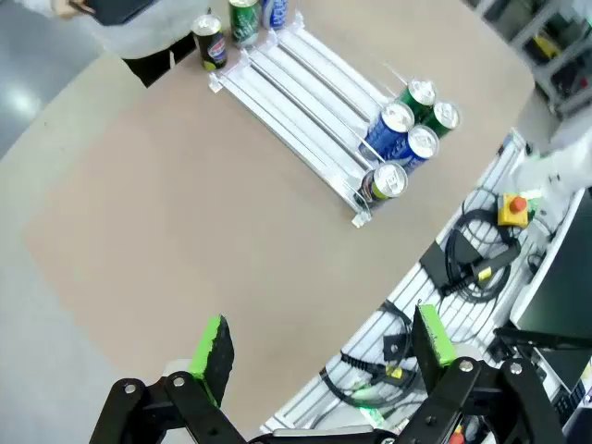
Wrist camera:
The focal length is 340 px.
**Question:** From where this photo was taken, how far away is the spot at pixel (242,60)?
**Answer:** About 22.9 in from the camera.

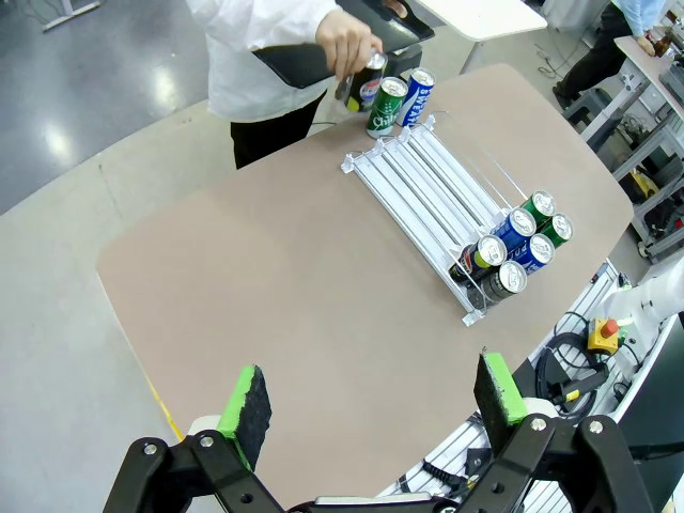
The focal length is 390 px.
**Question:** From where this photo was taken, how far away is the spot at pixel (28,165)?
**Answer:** About 60.1 in from the camera.

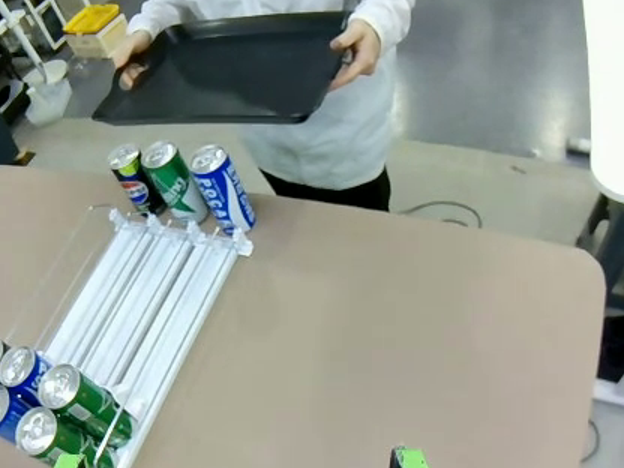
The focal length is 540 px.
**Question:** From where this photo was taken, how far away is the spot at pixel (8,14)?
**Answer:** About 102.3 in from the camera.

